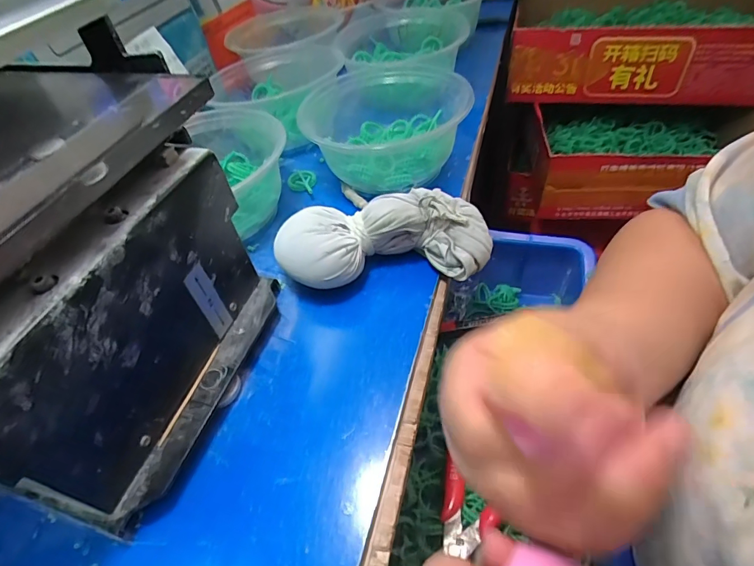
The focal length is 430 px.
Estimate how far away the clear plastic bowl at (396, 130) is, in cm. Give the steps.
Opposite edges: (296, 113), (468, 113)
True size ~ 14.4 cm
Size in pixels = 468 - 296 = 172 px
Distance from the camera = focal length * true size / size in pixels = 430 * 14.4 / 172 = 36.0 cm
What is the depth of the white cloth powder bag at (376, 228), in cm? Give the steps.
Opposite edges: (274, 245), (489, 231)
True size ~ 14.3 cm
Size in pixels = sqrt((489 - 274)**2 + (245 - 231)**2) = 215 px
Distance from the camera = focal length * true size / size in pixels = 430 * 14.3 / 215 = 28.6 cm
